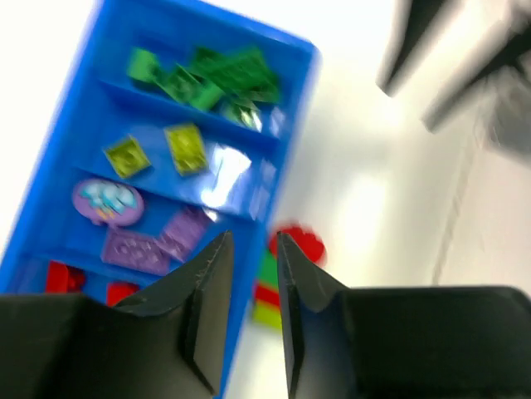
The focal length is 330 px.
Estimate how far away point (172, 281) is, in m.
0.090
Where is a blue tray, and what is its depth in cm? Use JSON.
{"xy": [104, 110], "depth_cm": 32.8}
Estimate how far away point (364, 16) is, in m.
0.405
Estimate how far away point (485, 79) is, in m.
0.163
